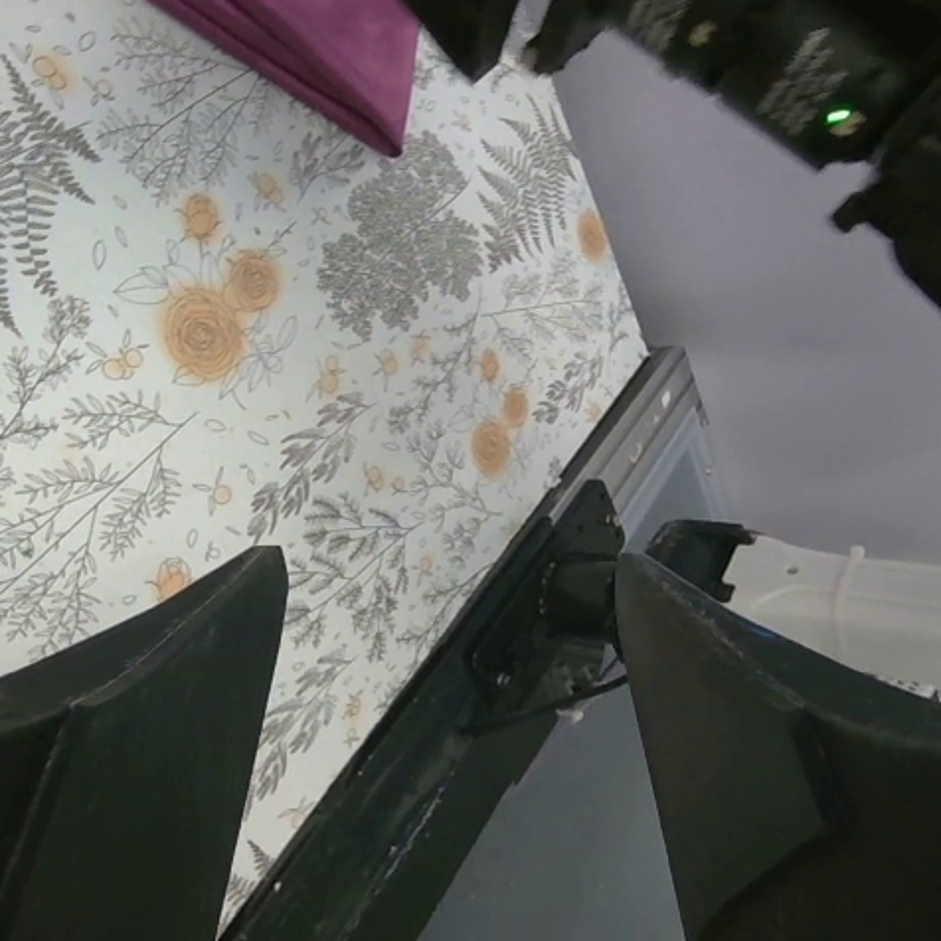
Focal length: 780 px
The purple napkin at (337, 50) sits 14 inches from the gripper's fingertips.
